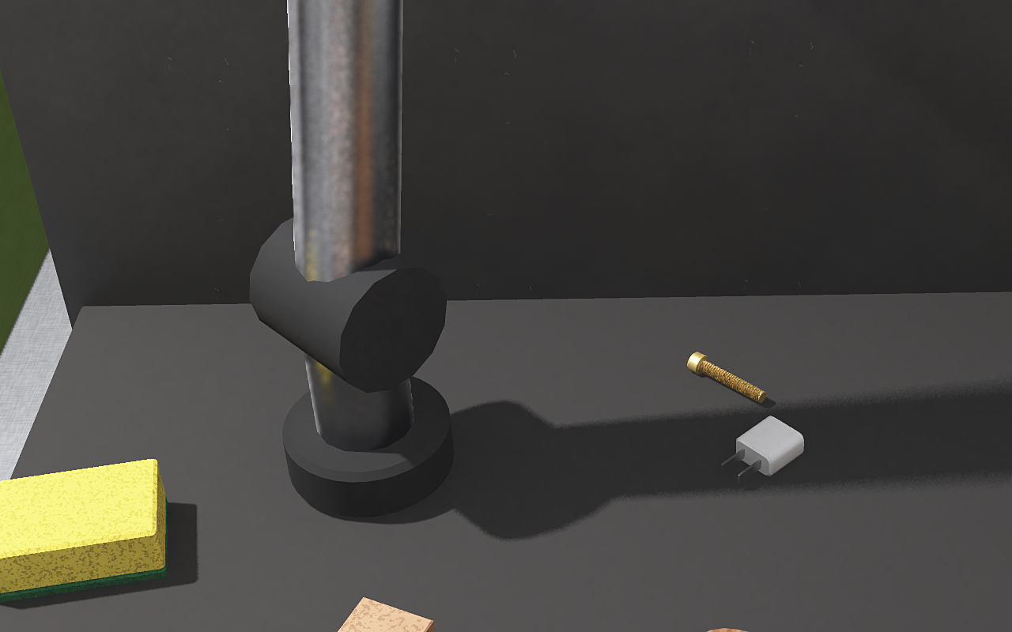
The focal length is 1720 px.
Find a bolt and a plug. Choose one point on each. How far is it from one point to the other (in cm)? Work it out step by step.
Bolt: at (724, 377), depth ≈ 104.7 cm
Plug: at (766, 448), depth ≈ 98.2 cm
Gap across the image ≈ 4.1 cm
Depth gap = 104.7 − 98.2 = 6.5 cm
Straight-line distance = √(gap across the image² + depth gap²) = √(4.1² + 6.5²) = 7.7 cm
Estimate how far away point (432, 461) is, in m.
0.977
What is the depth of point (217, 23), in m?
1.022
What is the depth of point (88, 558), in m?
0.935
